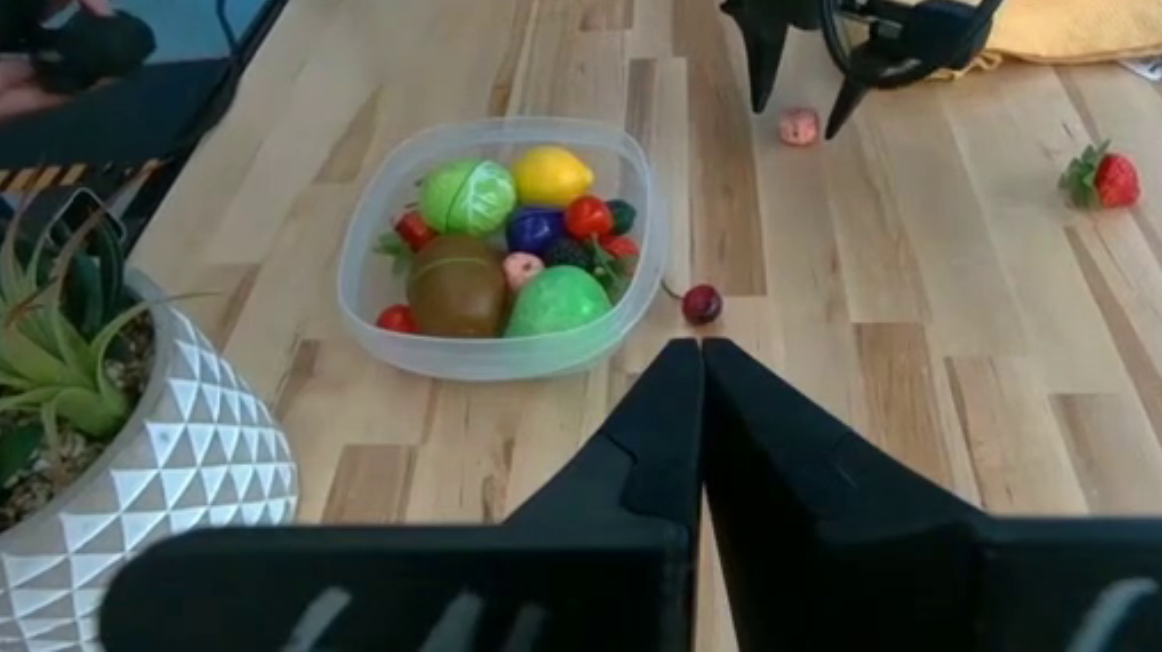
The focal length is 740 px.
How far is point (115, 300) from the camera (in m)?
0.271
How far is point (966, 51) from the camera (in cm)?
40.4
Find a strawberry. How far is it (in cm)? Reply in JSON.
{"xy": [1096, 181], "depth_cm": 43.3}
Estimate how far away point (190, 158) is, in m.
0.519
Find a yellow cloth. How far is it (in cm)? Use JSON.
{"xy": [1092, 10], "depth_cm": 53.6}
